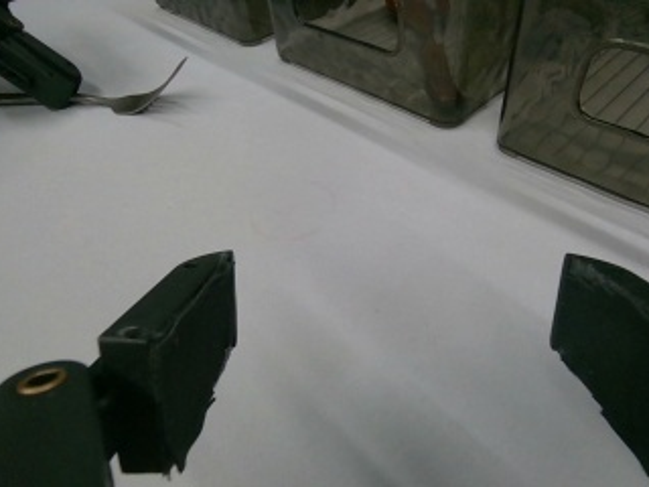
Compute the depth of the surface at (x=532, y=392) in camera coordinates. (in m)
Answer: 0.128 m
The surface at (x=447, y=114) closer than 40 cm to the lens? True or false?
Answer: true
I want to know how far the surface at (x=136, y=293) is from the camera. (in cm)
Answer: 17.9 cm
